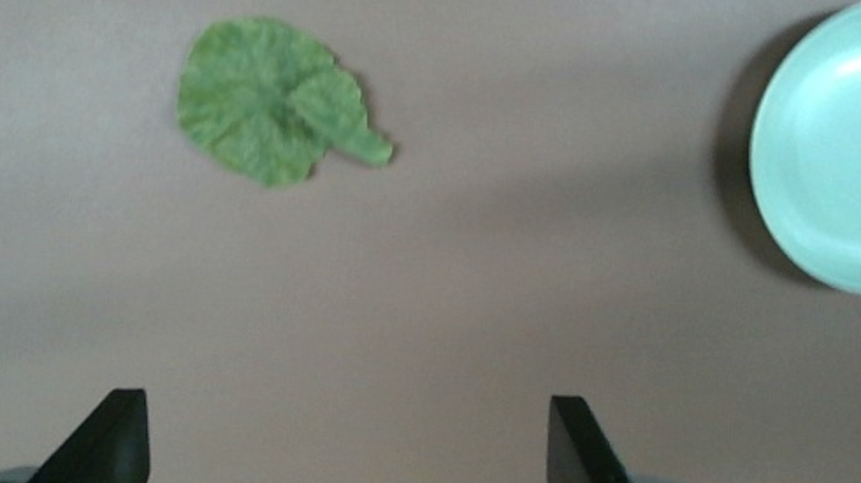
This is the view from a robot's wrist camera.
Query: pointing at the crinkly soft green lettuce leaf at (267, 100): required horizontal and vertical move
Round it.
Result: left: 3 inches, then up: 3 inches
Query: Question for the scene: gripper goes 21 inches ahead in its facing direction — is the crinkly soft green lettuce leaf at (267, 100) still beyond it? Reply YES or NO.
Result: NO
